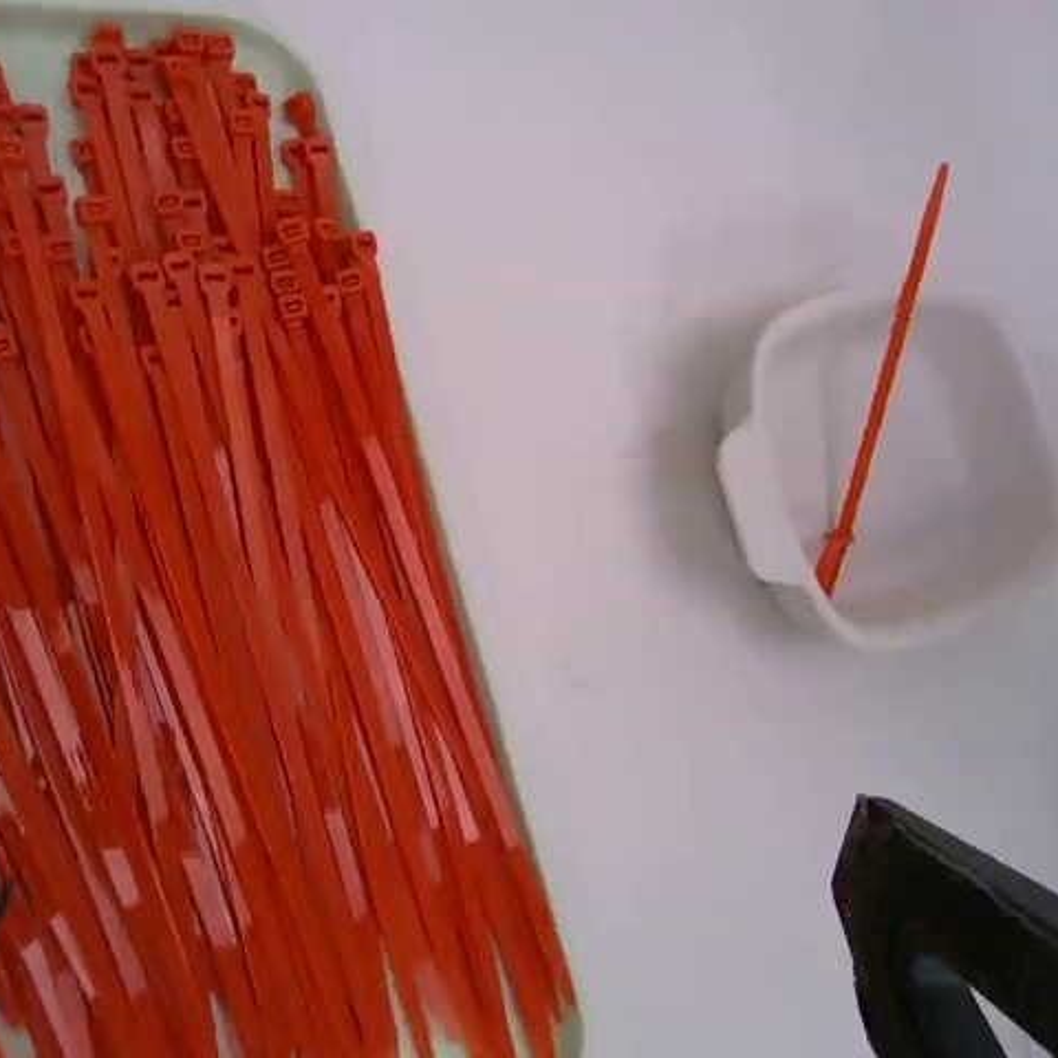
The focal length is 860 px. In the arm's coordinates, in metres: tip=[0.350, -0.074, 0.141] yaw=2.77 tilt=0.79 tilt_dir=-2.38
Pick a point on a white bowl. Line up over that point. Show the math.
White bowl: pixel (964, 527)
Where the gripper would land: (186, 791)
Gap right in the picture ≈ 0.366 m
Gap up in the picture ≈ 0.117 m
Picture right, in the arm's axes = (cos(yaw), sin(yaw)) = (cos(2.77), sin(2.77)) = (-0.932, 0.363)
Picture up, in the arm's axes = (-sin(yaw), cos(yaw)) = (-0.363, -0.932)
Move = gap right × picture right + gap up × picture up = 0.366 × (-0.932, 0.363) + 0.117 × (-0.363, -0.932) = (-0.384, 0.024) m
New position = tip + move = (0.350, -0.074) + (-0.384, 0.024) = (-0.034, -0.050) m
Distance to move = √((-0.384)² + 0.024²) = 0.385 m
Already lined up (within 0.02 m)? 0.385 ≥ 0.02, so no
